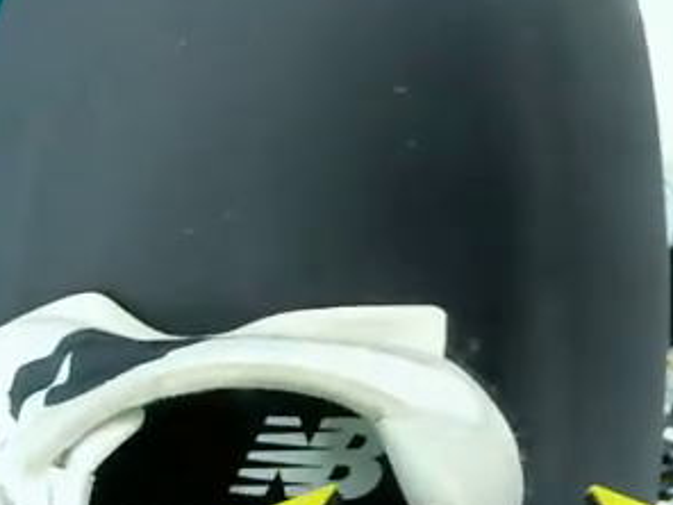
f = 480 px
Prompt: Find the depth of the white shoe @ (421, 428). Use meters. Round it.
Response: 0.09

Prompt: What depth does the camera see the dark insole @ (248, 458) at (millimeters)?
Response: 156

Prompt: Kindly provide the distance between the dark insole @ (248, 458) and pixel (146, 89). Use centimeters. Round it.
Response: 17

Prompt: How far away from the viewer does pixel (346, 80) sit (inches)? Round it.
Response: 8

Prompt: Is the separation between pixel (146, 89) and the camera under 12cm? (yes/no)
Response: No

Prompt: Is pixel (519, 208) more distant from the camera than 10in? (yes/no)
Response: No

